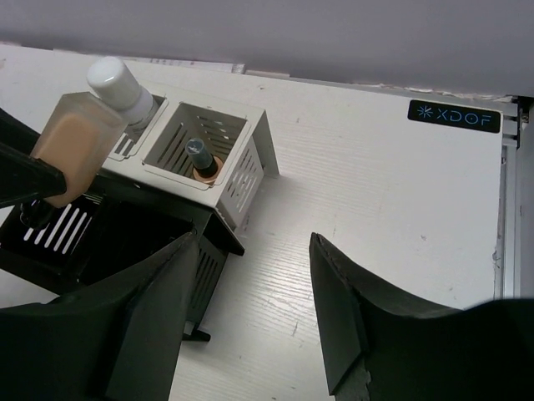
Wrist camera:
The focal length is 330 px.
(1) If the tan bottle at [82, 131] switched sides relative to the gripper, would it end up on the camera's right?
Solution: Yes
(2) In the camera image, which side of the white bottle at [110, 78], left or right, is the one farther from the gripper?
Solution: Left
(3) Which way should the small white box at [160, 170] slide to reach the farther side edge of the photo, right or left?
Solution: Right
